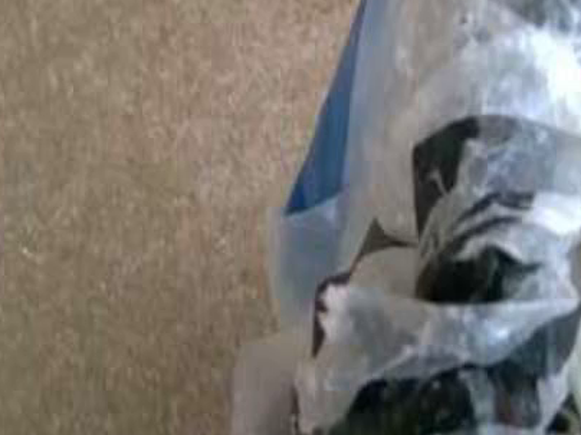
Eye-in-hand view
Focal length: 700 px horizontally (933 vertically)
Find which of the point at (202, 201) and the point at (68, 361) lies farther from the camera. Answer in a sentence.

The farther one is the point at (202, 201).

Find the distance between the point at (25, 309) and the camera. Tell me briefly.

Maybe 0.356 m.

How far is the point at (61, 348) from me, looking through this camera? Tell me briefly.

Somewhere near 0.355 m.

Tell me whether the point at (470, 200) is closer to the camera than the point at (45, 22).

yes

